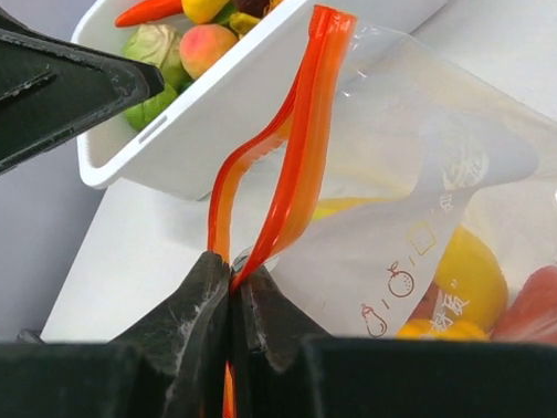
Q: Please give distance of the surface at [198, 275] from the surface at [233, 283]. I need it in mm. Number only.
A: 10
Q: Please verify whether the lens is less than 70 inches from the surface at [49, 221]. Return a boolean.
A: True
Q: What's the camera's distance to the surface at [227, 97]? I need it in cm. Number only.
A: 43.7
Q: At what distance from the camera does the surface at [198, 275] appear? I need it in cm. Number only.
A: 12.3
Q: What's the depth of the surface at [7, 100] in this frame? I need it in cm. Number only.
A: 17.9
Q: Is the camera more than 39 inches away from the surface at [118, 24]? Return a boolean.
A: False
